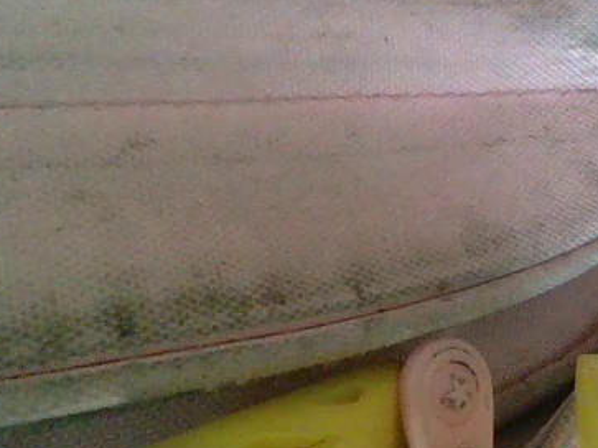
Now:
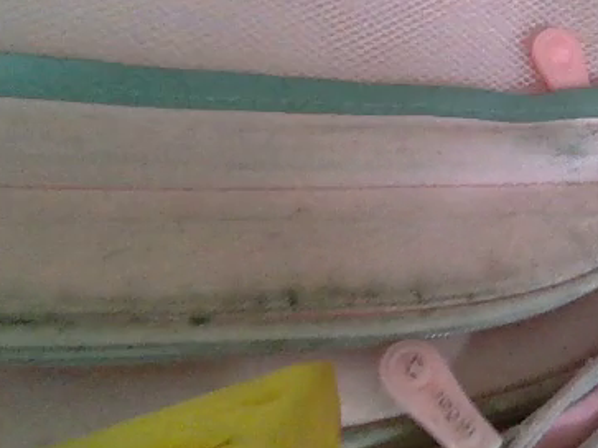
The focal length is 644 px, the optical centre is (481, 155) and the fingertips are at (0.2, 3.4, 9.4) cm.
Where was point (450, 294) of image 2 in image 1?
[411, 283]
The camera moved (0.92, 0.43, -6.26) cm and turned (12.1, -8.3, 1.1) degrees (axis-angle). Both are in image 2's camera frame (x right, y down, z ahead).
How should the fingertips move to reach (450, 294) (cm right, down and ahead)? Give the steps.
In image 1: (411, 283)
Lens distortion: small
Corrected for the turn = (411, 283) rotated by (-12.1, 8.3, -1.1) degrees = (507, 433)
Disparity in y = 433 - 294 = 139 px
Pixels from centre = 433 - 155 = 278 px
Depth = (focal length * move down - pixels from centre * move ahead) / disparity = (644 * 0.43 - 278 * (-6.26)) / 139 = (276.92 - (-1740.28)) / 139 = 2017.2 / 139 = 14.5 cm
Right of the camera = (x - centre x) * depth / focal length = (450 - 481) * 14.5 / 644 = -0.7 cm
Down from the camera = (y - centre y) * depth / focal length = (294 - 155) * 14.5 / 644 = 3.1 cm
Offset = (right, down, depth) - fingertips = (-0.7, 3.1, 14.5) - (0.2, 3.4, 9.4) = (-0.9, -0.3, 5.1) cm
Would the fingertips close on that exact spot? no
